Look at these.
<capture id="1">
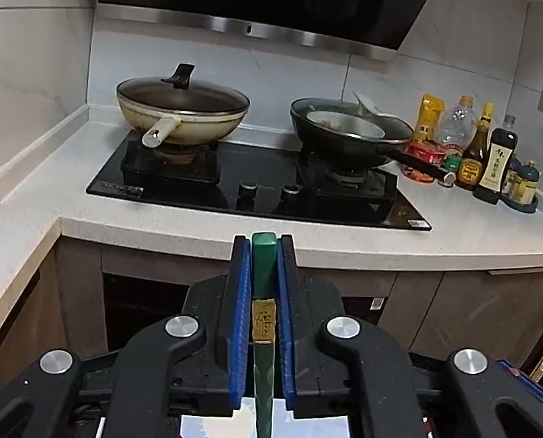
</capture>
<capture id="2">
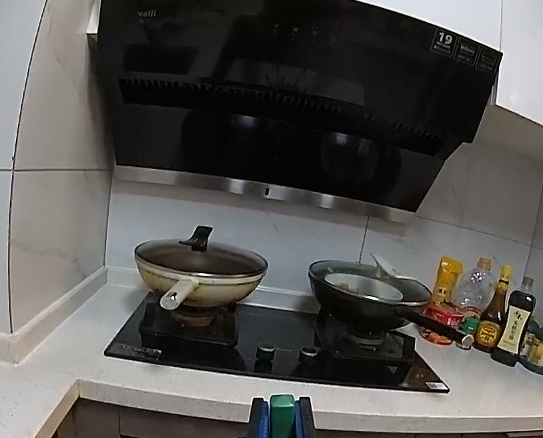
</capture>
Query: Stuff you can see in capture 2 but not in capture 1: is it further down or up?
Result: up
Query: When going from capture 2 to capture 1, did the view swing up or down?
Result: down
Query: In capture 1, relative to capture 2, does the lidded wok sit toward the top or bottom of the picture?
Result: top
